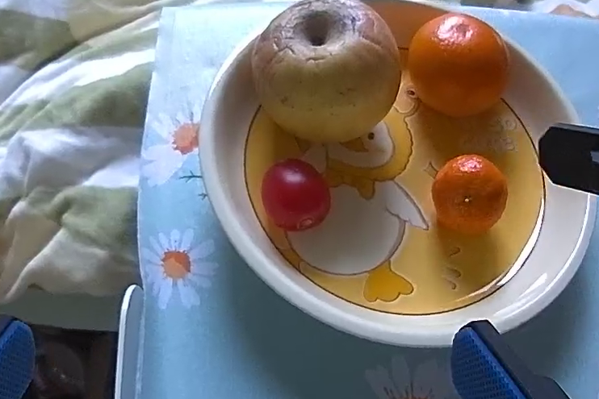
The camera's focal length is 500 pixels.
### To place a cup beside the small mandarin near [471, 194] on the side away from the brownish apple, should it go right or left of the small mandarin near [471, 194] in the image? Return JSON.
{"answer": "right"}

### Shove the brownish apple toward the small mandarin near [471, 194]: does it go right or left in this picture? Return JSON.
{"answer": "right"}

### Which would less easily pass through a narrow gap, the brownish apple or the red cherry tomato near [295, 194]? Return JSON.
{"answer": "the brownish apple"}

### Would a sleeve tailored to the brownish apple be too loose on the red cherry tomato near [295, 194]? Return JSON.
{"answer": "yes"}

